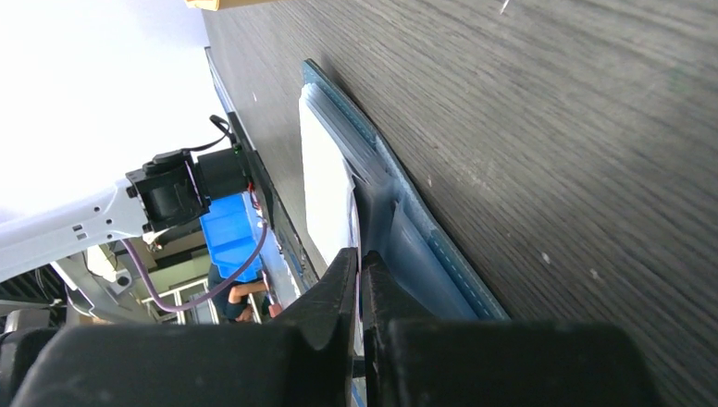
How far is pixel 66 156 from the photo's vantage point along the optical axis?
0.726m

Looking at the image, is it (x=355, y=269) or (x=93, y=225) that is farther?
(x=93, y=225)

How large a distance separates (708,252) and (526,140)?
0.116 ft

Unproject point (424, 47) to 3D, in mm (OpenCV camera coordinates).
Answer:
(17, -40, 103)

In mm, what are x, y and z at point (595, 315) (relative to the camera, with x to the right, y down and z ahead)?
(46, 22, 76)

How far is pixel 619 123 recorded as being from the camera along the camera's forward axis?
0.061 metres

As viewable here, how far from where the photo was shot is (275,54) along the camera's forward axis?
0.253m

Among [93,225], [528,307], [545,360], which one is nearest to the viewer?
[545,360]

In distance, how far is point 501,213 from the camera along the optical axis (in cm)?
9.4

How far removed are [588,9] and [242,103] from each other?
459 millimetres

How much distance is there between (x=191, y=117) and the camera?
786 mm

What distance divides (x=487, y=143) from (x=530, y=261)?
0.093ft

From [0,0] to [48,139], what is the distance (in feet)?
0.722

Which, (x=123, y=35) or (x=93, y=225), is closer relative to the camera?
(x=93, y=225)

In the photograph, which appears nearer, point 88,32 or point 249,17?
point 249,17

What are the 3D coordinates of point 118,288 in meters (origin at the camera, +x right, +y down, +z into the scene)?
(-0.551, 0.195, 0.921)

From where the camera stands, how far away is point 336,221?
6.51 inches

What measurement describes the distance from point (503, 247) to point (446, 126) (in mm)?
34

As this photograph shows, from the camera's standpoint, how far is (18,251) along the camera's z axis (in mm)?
413

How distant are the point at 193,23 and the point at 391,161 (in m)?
0.682

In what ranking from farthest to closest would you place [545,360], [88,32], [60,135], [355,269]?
1. [60,135]
2. [88,32]
3. [355,269]
4. [545,360]

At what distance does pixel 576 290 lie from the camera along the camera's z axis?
79 millimetres

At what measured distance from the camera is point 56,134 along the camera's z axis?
2.286 feet
